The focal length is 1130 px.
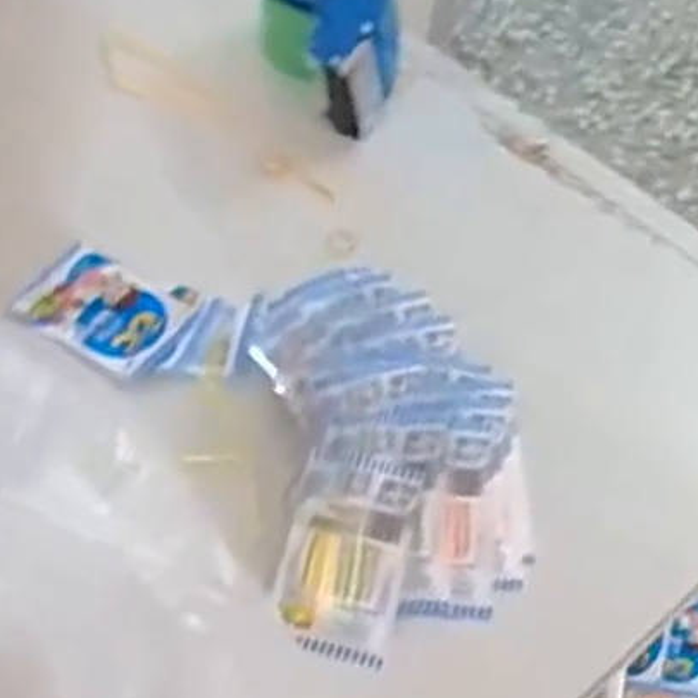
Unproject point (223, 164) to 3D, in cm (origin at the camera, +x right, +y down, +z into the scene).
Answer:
(-8.8, -12.9, 79.9)

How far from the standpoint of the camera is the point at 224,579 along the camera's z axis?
493mm

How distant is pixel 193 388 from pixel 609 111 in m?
1.38

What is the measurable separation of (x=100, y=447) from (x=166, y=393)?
6.38 inches

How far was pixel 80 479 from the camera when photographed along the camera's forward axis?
1.604 feet

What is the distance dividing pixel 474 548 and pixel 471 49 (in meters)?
1.50

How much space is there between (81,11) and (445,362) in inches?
19.86

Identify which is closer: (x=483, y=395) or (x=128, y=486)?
(x=128, y=486)

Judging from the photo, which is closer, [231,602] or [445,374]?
[231,602]

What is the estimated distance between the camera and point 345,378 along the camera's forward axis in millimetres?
613

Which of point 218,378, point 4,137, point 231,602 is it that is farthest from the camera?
point 4,137

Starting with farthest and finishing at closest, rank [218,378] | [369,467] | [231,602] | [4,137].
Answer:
[4,137]
[218,378]
[369,467]
[231,602]

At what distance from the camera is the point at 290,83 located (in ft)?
2.76

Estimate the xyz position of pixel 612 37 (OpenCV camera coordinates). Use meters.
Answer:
(0.459, -0.542, 2.002)

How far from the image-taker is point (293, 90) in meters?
0.83

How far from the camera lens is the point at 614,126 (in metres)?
1.86

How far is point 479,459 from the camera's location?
1.969ft

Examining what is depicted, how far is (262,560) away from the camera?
0.59 meters

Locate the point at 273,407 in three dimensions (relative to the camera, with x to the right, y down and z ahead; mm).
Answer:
(-44, 34, 653)

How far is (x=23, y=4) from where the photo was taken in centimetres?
92.3

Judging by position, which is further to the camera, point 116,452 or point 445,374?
point 445,374

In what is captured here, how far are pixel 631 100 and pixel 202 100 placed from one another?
49.22 inches

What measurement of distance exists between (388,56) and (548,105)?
1144mm
